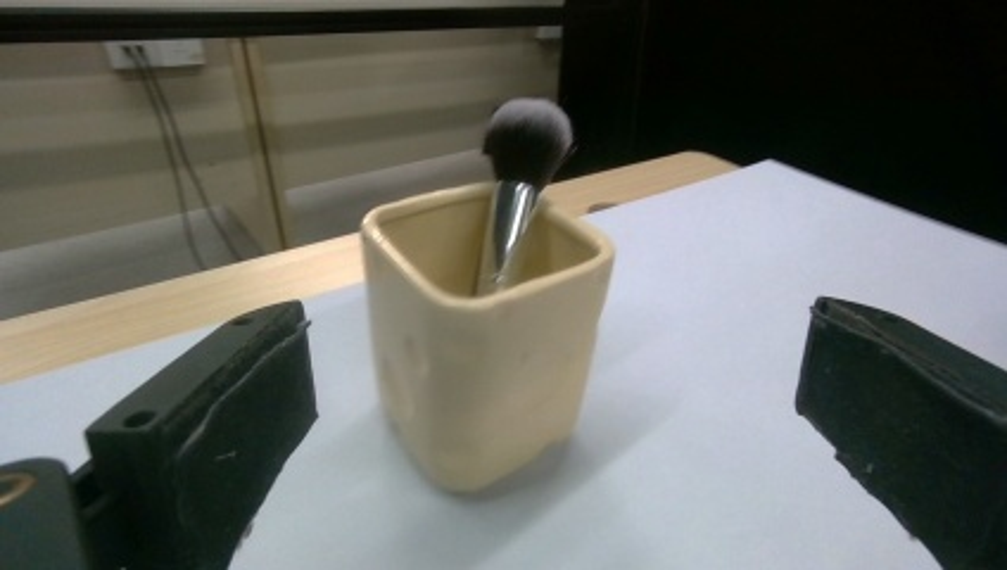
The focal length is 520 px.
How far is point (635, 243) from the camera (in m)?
0.427
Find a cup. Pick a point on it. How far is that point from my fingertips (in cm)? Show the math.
Where the fingertips would meet: pixel (548, 318), depth ≈ 11.4 cm
Cup: pixel (485, 345), depth ≈ 17.4 cm
Forward = object depth − fingertip depth = 17.4 − 11.4 = 6.0 cm
Right of the fingertips ≈ -1.6 cm
Down from the fingertips ≈ 1.3 cm
Straight-line distance = √(forward² + right² + down²) = √(6.0² + (-1.6)² + 1.3²) = 6.3 cm
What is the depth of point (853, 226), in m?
0.486
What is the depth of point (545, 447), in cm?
24.4
